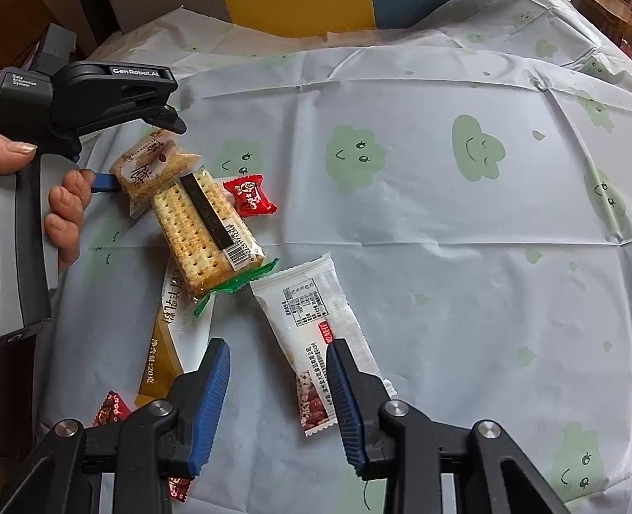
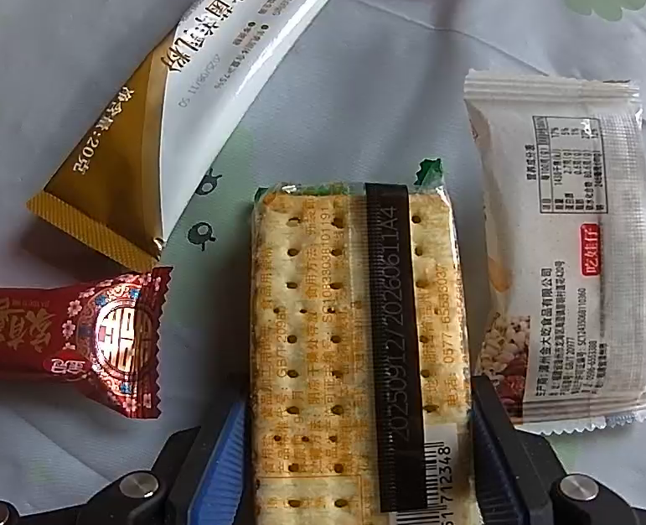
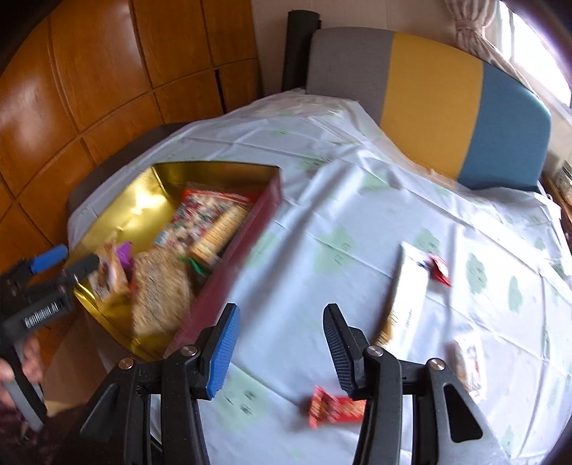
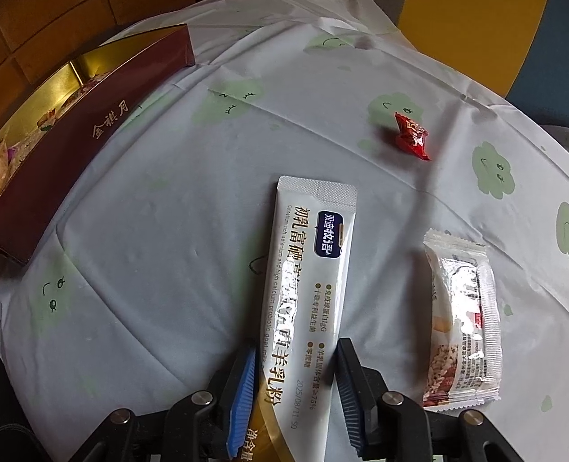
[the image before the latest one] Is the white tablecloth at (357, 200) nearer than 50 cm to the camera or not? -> yes
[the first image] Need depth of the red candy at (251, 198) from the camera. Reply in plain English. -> From the lens, the red candy at (251, 198) is about 20.8 cm away.
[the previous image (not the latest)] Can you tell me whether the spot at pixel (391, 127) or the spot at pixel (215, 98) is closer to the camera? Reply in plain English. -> Of the two, the spot at pixel (391, 127) and the spot at pixel (215, 98), the one nearest the camera is the spot at pixel (391, 127).
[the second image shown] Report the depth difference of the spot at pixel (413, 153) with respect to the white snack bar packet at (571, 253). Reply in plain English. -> Seen from the camera, the spot at pixel (413, 153) lies further off than the white snack bar packet at (571, 253) by about 2.7 cm.
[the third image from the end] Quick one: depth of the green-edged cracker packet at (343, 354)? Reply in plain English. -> The estimated depth of the green-edged cracker packet at (343, 354) from the camera is 10.5 cm.
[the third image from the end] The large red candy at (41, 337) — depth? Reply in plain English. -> Along the camera's viewing axis, the large red candy at (41, 337) is 10.9 cm out.
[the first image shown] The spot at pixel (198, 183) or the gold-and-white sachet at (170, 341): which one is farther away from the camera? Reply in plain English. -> Between the spot at pixel (198, 183) and the gold-and-white sachet at (170, 341), the more distant from the lens is the spot at pixel (198, 183).
